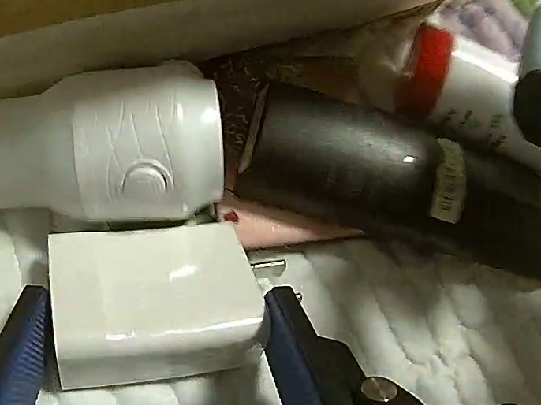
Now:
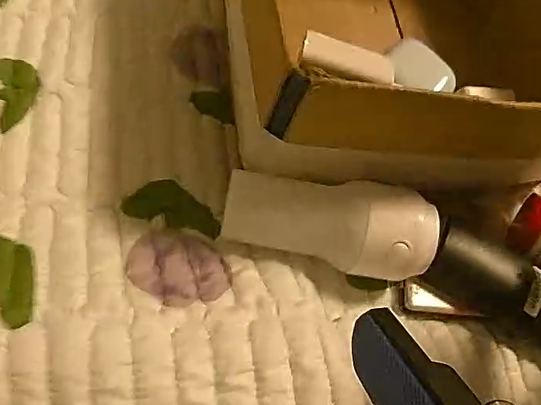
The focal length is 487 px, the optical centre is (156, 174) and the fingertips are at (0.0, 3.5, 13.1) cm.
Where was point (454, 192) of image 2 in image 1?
[274, 47]
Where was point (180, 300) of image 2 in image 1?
out of view
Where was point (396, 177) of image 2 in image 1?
[150, 51]
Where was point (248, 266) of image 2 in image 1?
out of view
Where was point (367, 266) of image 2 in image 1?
[109, 207]
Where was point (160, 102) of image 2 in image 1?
out of view
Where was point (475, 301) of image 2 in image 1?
[346, 213]
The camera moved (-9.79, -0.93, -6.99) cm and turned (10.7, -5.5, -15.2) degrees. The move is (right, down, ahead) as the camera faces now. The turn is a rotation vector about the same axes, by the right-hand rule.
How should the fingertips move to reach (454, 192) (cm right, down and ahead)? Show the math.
Same point in image 1: (274, 47)
Lens distortion: too large to triangulate
Depth by eye ≈ 23.2 cm
Right of the camera ≈ 16.5 cm
Down from the camera ≈ 1.0 cm
From the fingertips = (right, down, depth) − fingertips = (16.5, 1.0, 23.2) − (0.0, 3.5, 13.1) = (16.5, -2.5, 10.1) cm
Would the fingertips close on that exact spot? no
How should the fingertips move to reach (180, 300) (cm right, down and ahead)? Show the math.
Same point in image 1: out of view, so can't triangulate
Depth by eye ≈ 18.9 cm
Right of the camera = (x − centre x) × depth ÷ focal length = (180 − 156) × 18.9 ÷ 487 = 0.9 cm
Down from the camera = (y − centre y) × depth ÷ focal length = (300 − 174) × 18.9 ÷ 487 = 4.9 cm
From the fingertips = (right, down, depth) − fingertips = (0.9, 4.9, 18.9) − (0.0, 3.5, 13.1) = (0.9, 1.4, 5.8) cm
Would the fingertips close on that exact spot? no
